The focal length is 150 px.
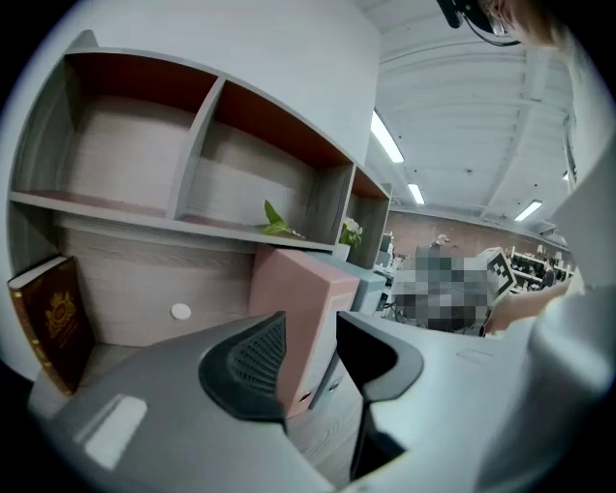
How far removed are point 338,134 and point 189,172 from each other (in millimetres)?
481

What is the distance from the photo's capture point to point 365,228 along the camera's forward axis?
541 millimetres

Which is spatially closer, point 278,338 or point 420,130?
point 278,338

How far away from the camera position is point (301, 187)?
39.2 centimetres

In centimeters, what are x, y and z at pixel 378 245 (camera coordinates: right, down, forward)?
(25.5, -0.3, 49.8)

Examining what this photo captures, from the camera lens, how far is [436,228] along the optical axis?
3.532 metres

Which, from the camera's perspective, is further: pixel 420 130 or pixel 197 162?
pixel 420 130

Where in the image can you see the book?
(52, 319)

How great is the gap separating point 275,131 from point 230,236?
230mm

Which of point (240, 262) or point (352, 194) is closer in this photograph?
point (240, 262)

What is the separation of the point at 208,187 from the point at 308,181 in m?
0.262

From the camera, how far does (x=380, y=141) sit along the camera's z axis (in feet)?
5.180

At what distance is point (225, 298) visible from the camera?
33.3 cm

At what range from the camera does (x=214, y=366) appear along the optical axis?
0.132ft

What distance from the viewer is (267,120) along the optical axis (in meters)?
0.210

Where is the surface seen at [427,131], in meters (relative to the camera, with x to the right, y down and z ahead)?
(1.759, -1.690, 1.414)

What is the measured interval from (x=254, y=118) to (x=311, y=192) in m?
0.246

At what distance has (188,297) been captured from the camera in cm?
27.3
